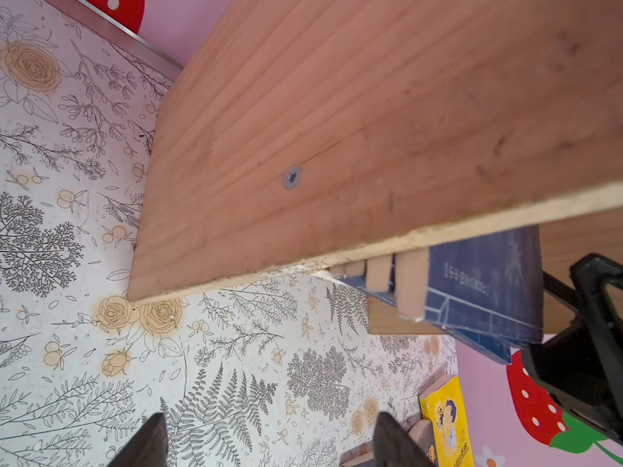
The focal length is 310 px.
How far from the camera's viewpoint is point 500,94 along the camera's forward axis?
0.085 m

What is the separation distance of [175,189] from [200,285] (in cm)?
9.1

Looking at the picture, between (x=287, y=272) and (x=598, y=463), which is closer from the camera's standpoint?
(x=287, y=272)

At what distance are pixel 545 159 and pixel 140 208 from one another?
0.295 m

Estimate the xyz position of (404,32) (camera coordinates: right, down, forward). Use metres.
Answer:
(0.030, -0.063, 0.111)

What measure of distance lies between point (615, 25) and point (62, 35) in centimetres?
36.3

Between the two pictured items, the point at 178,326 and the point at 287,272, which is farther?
the point at 178,326

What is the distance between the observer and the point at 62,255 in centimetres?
22.4

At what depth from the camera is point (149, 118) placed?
304 millimetres

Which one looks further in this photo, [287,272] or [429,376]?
[429,376]

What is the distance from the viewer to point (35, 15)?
9.69 inches

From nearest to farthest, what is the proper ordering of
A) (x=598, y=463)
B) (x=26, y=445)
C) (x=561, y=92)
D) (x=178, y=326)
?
(x=561, y=92), (x=26, y=445), (x=178, y=326), (x=598, y=463)

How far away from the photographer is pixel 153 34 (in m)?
0.334

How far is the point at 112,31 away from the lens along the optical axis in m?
0.298

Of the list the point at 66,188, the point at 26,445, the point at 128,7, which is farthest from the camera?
the point at 128,7

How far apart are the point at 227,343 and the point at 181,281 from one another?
6.15 inches

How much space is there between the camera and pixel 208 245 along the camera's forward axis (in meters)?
0.172

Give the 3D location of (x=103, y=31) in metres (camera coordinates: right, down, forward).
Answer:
(-0.206, -0.186, 0.290)

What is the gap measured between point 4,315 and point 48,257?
0.047 meters

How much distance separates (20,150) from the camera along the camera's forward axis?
0.218 m

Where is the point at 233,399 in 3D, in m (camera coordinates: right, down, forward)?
(-0.083, 0.163, 0.308)

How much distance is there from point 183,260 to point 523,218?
0.569 ft

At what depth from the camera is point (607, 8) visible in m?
0.076
